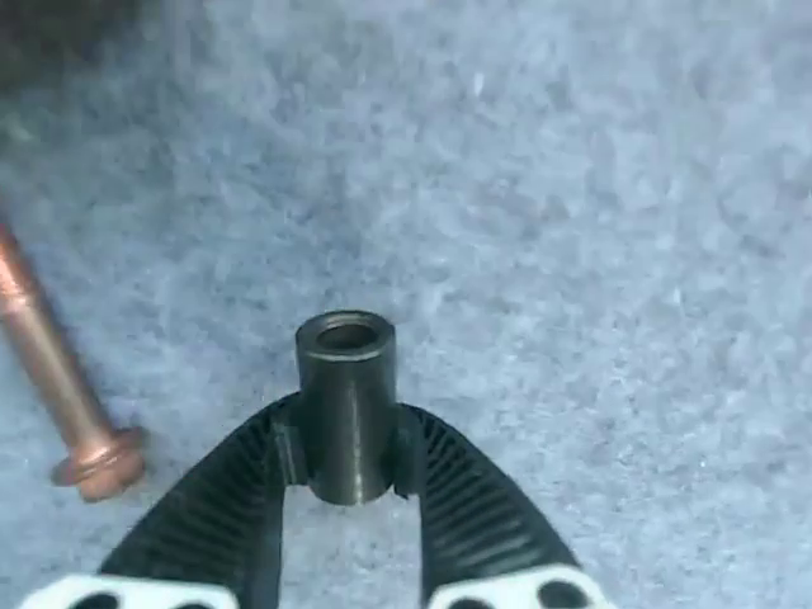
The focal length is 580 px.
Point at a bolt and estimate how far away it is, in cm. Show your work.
Pixel: (52, 382)
Endpoints: (28, 262), (112, 495)
Span in pixels = √((112 - 28)² + (495 - 262)²) = 248 px
Actual span ≈ 5.2 cm
Distance = focal length · actual span / span in pixels = 580 · 5.2 / 248 = 12.2 cm
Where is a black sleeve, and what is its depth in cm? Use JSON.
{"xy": [347, 406], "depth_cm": 10.2}
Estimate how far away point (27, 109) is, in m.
0.11
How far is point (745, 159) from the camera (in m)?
0.11
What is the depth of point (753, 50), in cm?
10.8
